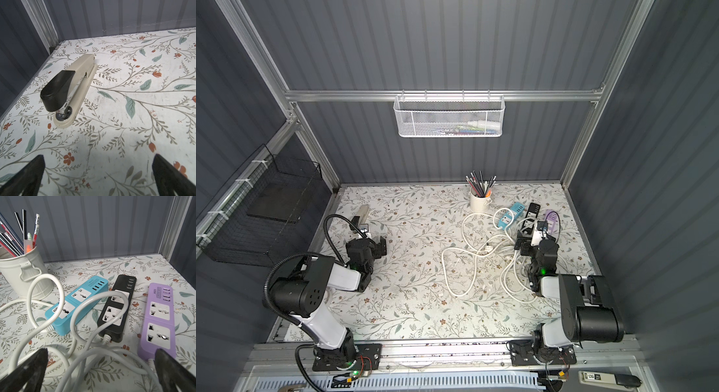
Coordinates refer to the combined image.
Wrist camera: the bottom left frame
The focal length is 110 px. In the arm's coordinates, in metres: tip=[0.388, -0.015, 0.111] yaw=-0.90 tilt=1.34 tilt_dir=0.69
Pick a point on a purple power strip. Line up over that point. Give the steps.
Purple power strip: pixel (158, 318)
Spot straight below the gripper: (105, 386)
Gap right in the image ≈ 0.096 m
Gap up in the image ≈ 0.082 m
Image right, in the arm's axes = (cos(yaw), sin(yaw)) = (cos(-0.90), sin(-0.90)) = (0.622, -0.783)
Image up, in the arm's axes = (-sin(yaw), cos(yaw)) = (0.783, 0.622)
Move = gap right × image right + gap up × image up = 0.096 × (0.622, -0.783) + 0.082 × (0.783, 0.622) = (0.124, -0.024) m
Target = tip + move = (0.388, -0.015) + (0.124, -0.024) = (0.512, -0.039) m
Length of the move = √(0.124² + (-0.024)²) = 0.126 m
Lined up before the move (within 0.02 m)? 0.126 ≥ 0.02, so no
